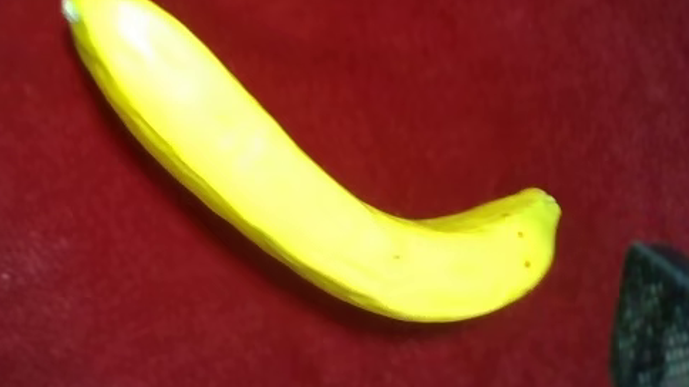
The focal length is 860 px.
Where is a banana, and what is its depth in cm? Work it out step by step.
Pixel: (459, 266)
Edges: (90, 73), (531, 289)
Span in pixels = √((531 − 90)² + (289 − 73)²) = 491 px
True span ≈ 16.4 cm
Depth = focal length × true span ÷ span in pixels = 860 × 16.4 ÷ 491 = 28.7 cm
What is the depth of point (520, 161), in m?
0.326
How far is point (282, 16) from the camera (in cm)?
29.2
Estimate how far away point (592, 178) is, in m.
0.338
